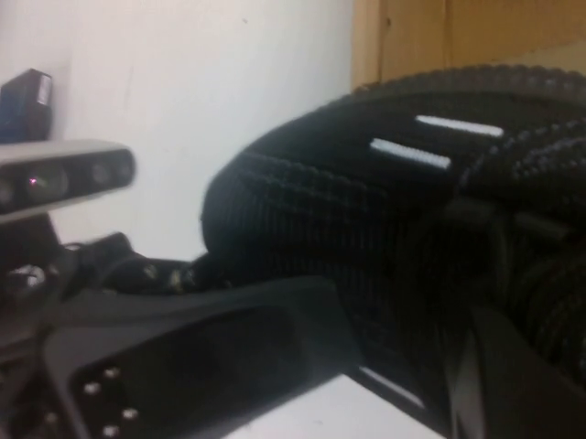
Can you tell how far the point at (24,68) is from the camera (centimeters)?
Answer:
92.0 centimeters
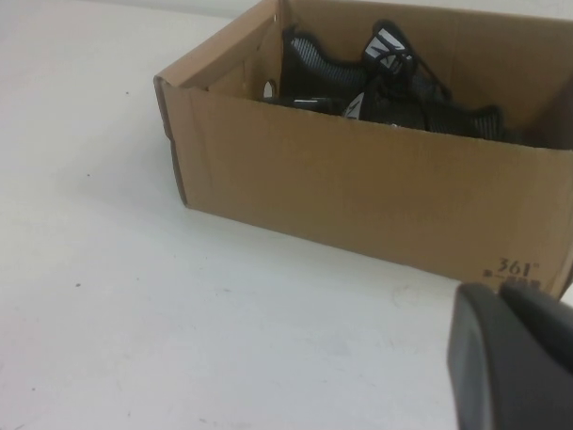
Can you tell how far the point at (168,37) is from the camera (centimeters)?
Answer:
87.5 centimeters
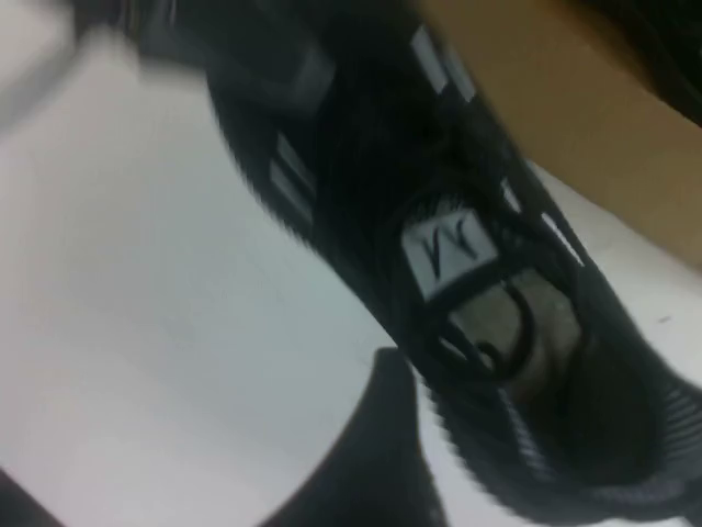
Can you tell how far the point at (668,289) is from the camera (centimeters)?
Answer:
42.6 centimeters
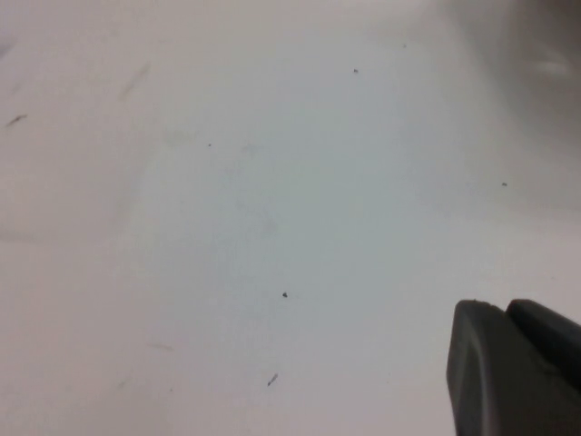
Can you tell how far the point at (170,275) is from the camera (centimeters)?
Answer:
30.2 centimeters
